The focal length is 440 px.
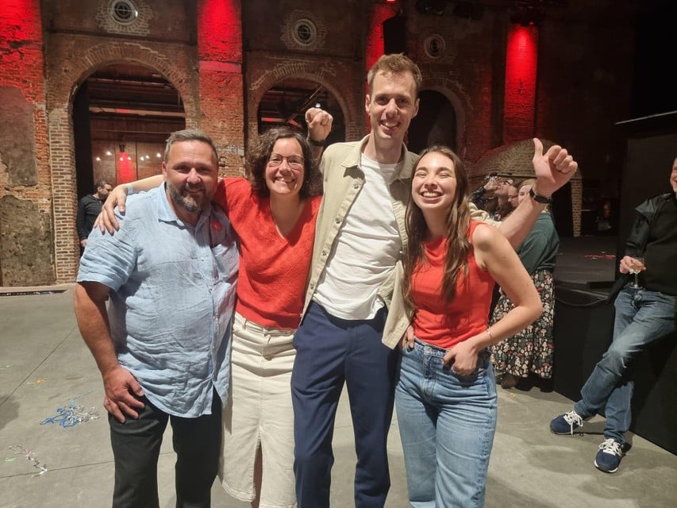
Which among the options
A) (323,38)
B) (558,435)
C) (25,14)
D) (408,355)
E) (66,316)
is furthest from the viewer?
(323,38)

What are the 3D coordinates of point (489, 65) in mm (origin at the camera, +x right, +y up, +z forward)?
(3796, 4745, 11070)

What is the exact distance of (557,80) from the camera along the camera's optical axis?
12094 millimetres

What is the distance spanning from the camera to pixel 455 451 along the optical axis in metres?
1.57

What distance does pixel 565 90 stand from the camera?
40.0 ft

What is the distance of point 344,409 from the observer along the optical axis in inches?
146

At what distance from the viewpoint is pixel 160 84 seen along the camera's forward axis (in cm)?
1424

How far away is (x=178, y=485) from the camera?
191cm

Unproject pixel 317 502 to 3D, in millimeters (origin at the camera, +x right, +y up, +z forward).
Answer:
(-86, -1041, 1841)

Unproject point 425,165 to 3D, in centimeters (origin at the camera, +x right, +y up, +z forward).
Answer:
(33, 33, 166)

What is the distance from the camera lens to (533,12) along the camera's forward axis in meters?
11.0

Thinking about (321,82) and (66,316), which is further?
(321,82)

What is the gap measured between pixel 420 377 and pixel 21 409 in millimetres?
3624

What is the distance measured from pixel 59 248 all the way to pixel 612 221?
14.7m

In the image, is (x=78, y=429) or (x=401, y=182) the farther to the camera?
(x=78, y=429)

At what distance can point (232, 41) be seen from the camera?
937 centimetres

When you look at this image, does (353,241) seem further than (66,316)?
No

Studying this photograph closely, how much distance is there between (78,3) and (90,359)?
7.65 metres

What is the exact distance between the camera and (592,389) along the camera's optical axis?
3.07 metres

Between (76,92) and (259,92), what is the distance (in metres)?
3.78

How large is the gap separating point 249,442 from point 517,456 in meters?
1.98

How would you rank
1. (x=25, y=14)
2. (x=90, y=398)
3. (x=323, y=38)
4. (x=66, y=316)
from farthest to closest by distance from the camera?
(x=323, y=38) > (x=25, y=14) > (x=66, y=316) > (x=90, y=398)

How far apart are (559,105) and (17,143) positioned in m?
13.0
